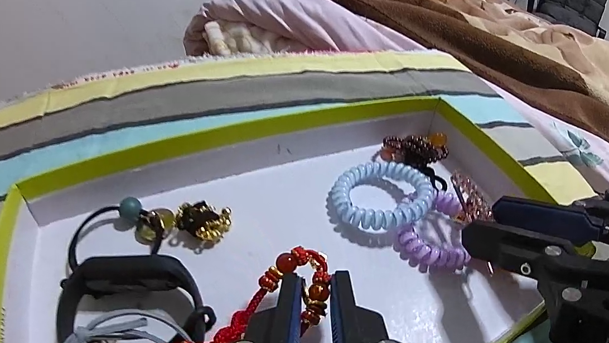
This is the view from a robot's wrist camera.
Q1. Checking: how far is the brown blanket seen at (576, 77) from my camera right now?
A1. 19.9 inches

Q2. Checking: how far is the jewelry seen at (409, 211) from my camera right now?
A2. 6.7 inches

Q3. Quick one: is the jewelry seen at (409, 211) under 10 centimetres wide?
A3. yes

